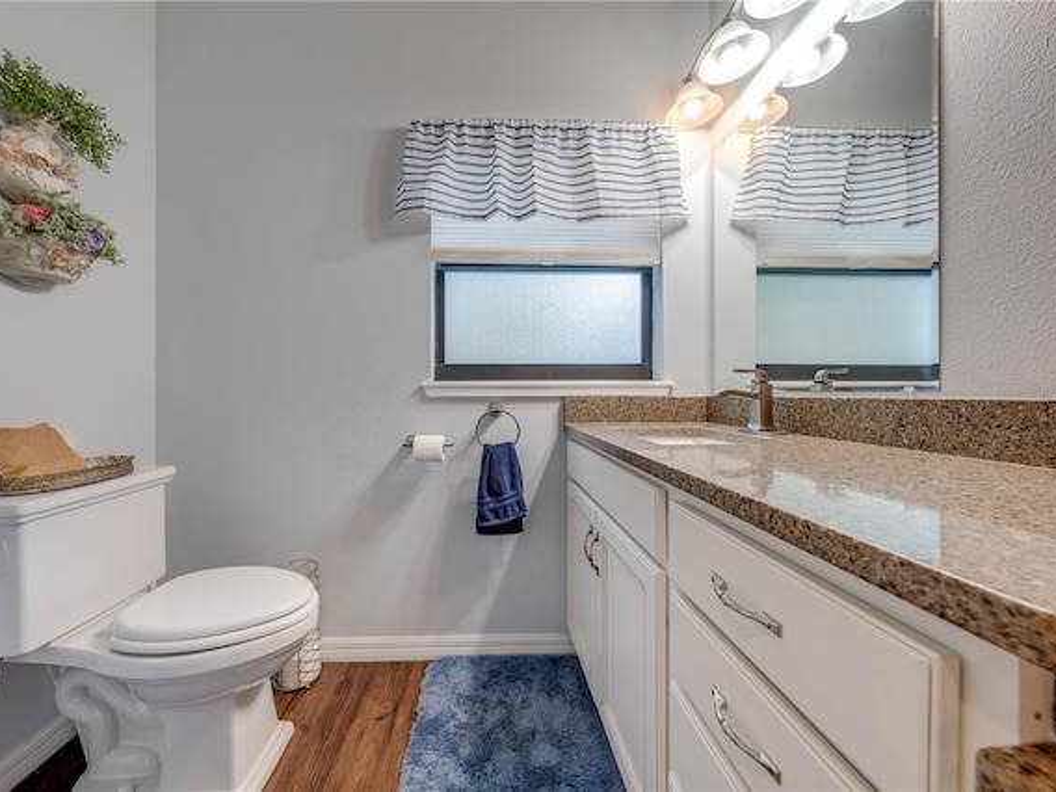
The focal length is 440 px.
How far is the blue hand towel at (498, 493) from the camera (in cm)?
149.5
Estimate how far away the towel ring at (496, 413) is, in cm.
158.6
